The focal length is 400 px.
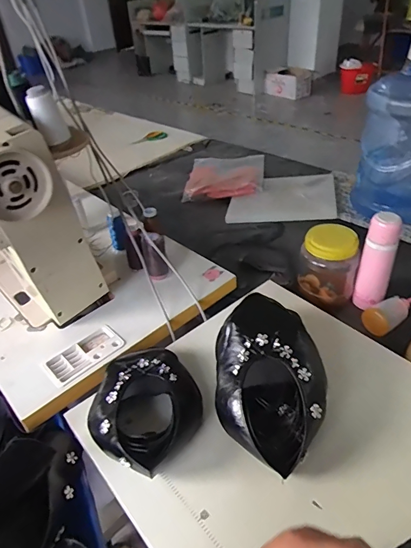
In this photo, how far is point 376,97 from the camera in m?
1.04

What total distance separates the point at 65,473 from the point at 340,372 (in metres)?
0.50

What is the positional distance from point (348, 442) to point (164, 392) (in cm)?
30.3

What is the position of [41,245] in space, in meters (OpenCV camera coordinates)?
(-0.289, -0.051, 0.700)

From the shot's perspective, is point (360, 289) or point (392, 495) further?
point (360, 289)

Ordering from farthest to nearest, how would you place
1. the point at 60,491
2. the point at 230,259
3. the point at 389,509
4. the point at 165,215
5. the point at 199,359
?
the point at 165,215 → the point at 230,259 → the point at 199,359 → the point at 60,491 → the point at 389,509

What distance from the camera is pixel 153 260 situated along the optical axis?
0.92 meters

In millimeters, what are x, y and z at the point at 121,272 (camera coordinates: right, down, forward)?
(-206, -3, 973)

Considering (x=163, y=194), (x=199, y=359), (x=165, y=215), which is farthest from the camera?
(x=163, y=194)

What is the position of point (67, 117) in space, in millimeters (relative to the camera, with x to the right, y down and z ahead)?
(-262, -298, 752)

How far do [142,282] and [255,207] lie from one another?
53.5 cm

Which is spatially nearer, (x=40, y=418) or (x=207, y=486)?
(x=207, y=486)

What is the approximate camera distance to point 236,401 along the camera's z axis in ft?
2.03

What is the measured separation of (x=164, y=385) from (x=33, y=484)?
0.801 feet

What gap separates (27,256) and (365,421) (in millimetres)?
632

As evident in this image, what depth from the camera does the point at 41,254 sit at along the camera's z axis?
0.72 metres

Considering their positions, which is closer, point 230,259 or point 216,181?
point 230,259

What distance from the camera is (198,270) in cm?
96.0

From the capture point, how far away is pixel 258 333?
654 mm

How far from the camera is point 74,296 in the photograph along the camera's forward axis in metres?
0.82

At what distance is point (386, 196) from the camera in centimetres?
112.9

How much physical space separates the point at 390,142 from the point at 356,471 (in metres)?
0.84

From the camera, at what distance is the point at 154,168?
159.6cm
